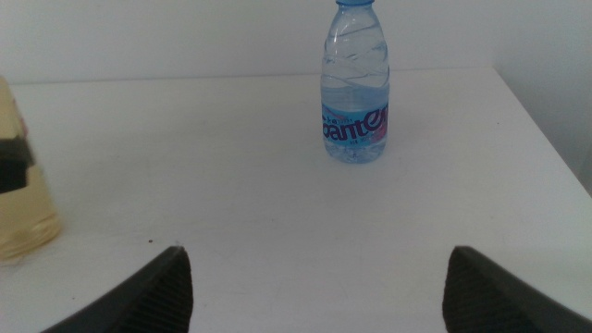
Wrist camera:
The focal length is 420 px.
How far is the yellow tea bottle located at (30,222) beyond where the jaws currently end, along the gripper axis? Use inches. 8.1
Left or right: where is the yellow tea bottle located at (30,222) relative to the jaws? left
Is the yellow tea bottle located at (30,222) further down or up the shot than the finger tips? up
